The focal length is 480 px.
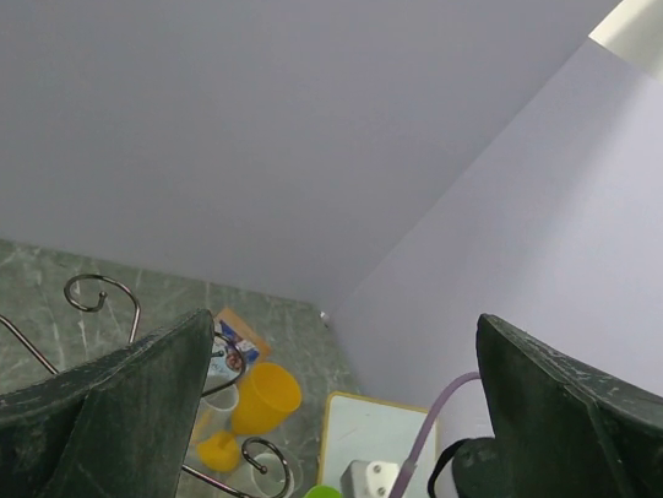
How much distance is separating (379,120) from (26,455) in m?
0.889

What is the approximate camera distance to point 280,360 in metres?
1.009

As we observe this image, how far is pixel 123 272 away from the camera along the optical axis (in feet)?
2.969

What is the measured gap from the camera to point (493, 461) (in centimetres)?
36.0

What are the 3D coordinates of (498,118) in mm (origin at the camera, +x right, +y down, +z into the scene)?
(357, -279, 1017)

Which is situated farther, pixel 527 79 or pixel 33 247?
pixel 527 79

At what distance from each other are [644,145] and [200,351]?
3.096 ft

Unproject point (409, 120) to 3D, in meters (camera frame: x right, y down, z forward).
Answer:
(0.153, -0.249, 0.934)

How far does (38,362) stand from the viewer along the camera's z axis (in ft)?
2.197

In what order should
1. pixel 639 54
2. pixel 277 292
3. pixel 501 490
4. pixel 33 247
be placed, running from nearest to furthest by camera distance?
pixel 501 490 < pixel 33 247 < pixel 639 54 < pixel 277 292

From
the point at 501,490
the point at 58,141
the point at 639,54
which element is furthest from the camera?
the point at 639,54

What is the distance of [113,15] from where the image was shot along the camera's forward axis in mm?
629

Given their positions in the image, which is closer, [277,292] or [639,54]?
[639,54]

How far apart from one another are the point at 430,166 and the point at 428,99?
17.1cm

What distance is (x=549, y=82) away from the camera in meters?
0.999

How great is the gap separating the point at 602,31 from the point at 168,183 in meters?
0.924

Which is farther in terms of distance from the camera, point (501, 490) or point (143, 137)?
point (143, 137)

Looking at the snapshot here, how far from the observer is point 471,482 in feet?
1.158

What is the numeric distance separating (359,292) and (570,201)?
54.8 cm

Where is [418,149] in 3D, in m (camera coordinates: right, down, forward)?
(0.181, -0.207, 0.995)

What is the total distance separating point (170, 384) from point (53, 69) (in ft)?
2.223

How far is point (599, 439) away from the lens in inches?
3.03

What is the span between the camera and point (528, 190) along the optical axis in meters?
0.974
